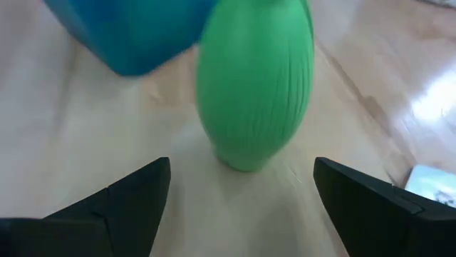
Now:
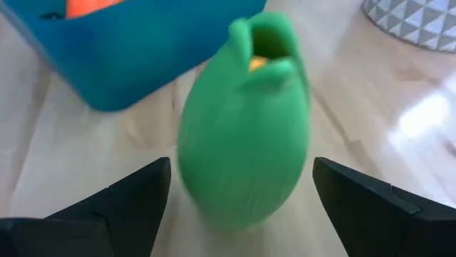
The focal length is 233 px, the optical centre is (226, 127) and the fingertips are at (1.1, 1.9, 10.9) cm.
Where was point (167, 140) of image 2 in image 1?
[186, 99]
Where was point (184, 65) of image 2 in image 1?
[198, 29]
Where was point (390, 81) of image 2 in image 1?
[409, 41]
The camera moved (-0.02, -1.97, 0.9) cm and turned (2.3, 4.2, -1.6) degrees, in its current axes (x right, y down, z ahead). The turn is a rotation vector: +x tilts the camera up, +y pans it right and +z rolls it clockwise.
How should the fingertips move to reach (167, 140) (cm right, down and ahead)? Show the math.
Same point in image 1: (186, 99)
Lens distortion: small
Without the rotation = (186, 99) rotated by (-2.3, -4.2, 1.6) degrees = (169, 107)
Shift in y = 107 - 140 = -33 px
Pixels from centre = 107 - 127 = -20 px
Depth = (focal length × move down - pixels from centre × move ahead) / shift = (233 × (-1.97) - (-20) × 0.9) / (-33) = (-459.01 - (-18)) / (-33) = -441.01 / (-33) = 13.4 cm
Right of the camera = (x - centre x) × depth / focal length = (167 - 226) × 13.4 / 233 = -3.4 cm
Down from the camera = (y - centre y) × depth / focal length = (140 - 127) × 13.4 / 233 = 0.7 cm
Offset = (right, down, depth) - fingertips = (-3.4, 0.7, 13.4) - (1.1, 1.9, 10.9) = (-4.5, -1.2, 2.5) cm
Between the fingers? no
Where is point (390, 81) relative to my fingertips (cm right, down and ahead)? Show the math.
Same point in image 1: (409, 41)
Lens distortion: small
Without the rotation = (409, 41) rotated by (-2.3, -4.2, 1.6) degrees = (383, 60)
Shift in y = 60 - 81 = -21 px
Pixels from centre = 60 - 127 = -67 px
Depth = (focal length × move down - pixels from centre × move ahead) / shift = (233 × (-1.97) - (-67) × 0.9) / (-21) = (-459.01 - (-60.3)) / (-21) = -398.71 / (-21) = 19.0 cm
Right of the camera ≈ 13.6 cm
Down from the camera ≈ -3.8 cm
Offset = (right, down, depth) - fingertips = (13.6, -3.8, 19.0) - (1.1, 1.9, 10.9) = (12.5, -5.7, 8.1) cm
Between the fingers? no
